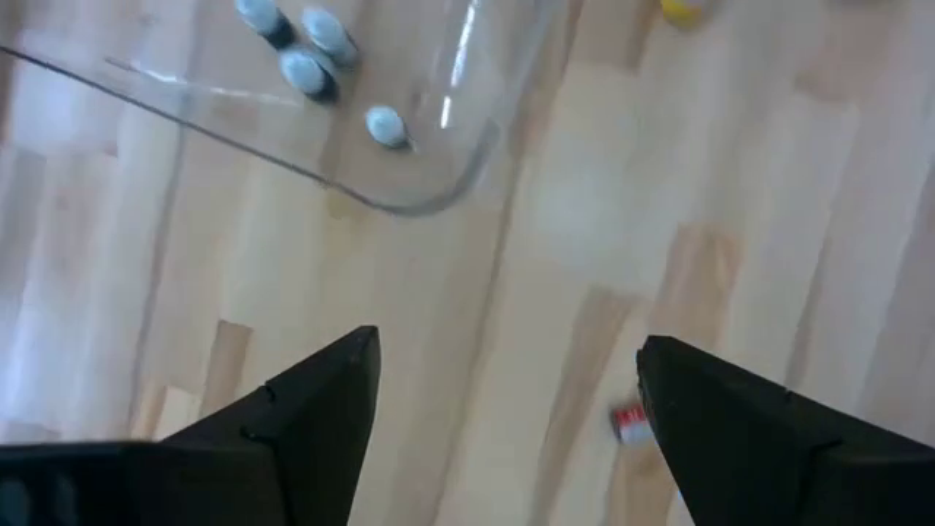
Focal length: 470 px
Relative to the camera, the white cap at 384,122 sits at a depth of 24.9 cm.
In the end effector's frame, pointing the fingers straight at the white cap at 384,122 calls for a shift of 5.6 cm to the left and 4.3 cm up.
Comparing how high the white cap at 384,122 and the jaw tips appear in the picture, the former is higher.
